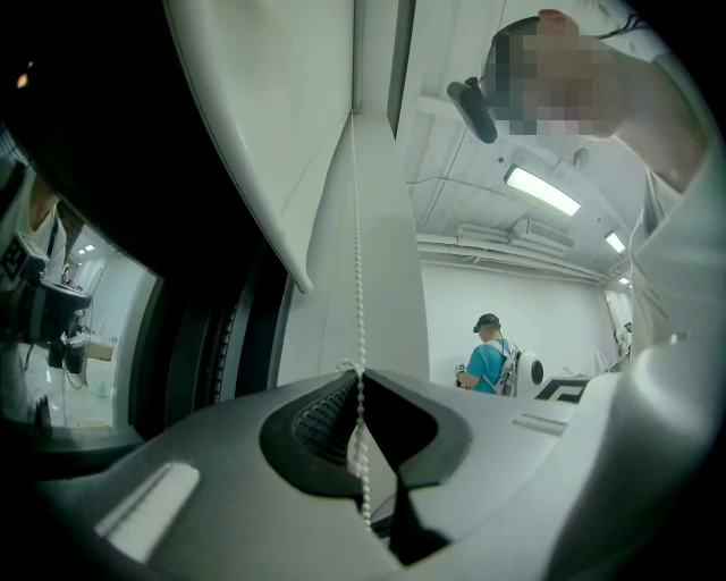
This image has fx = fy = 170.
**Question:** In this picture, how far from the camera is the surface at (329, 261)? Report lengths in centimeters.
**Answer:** 30.9 centimeters

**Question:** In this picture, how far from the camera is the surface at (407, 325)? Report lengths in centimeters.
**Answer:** 26.2 centimeters

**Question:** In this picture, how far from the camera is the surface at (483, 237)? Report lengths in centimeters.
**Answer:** 184.4 centimeters

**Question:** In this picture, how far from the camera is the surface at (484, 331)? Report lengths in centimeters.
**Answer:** 136.4 centimeters

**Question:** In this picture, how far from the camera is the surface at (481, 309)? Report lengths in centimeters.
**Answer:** 201.6 centimeters

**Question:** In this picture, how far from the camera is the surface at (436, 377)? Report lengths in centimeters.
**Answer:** 172.6 centimeters

